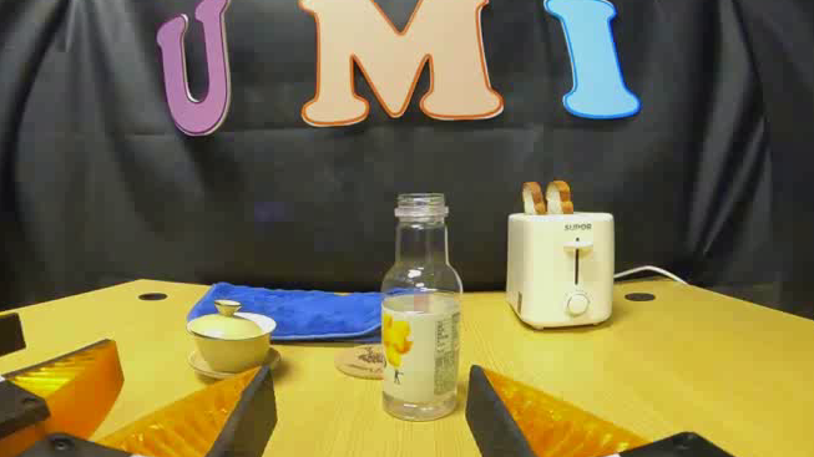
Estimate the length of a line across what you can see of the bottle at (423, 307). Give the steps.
Actual size ≈ 5.8 cm
Edge pixels: (382, 307), (460, 307)
Apparent size = 460 − 382 = 78 px
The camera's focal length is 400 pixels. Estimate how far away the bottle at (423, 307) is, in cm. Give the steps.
Depth = focal length × actual size ÷ apparent size = 400 × 5.8 ÷ 78 = 29.7 cm
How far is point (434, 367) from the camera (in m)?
0.273
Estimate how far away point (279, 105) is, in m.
0.709
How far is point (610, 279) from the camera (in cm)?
44.5
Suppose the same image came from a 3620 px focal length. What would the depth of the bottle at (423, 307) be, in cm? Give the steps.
Depth = focal length × actual size ÷ apparent size = 3620 × 5.8 ÷ 78 = 269.2 cm
